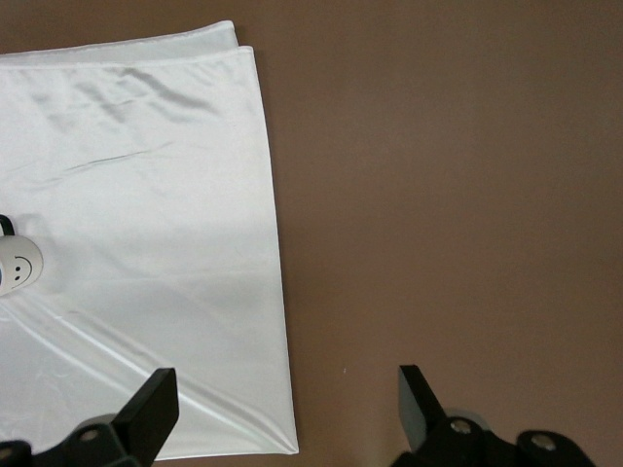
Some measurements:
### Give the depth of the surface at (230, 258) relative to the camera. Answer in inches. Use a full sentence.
From the viewpoint of this photo, the surface at (230, 258) is 24.1 in away.

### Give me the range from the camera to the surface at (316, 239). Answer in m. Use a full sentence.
The surface at (316, 239) sits 0.607 m from the camera.

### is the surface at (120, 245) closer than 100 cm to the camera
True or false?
true

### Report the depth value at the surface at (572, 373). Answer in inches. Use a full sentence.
The distance from the camera to the surface at (572, 373) is 25.1 in.

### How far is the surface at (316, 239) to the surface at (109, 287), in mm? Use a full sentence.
The real-world distance between the surface at (316, 239) and the surface at (109, 287) is approximately 353 mm.

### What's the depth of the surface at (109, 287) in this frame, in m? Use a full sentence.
From the viewpoint of this photo, the surface at (109, 287) is 0.622 m away.

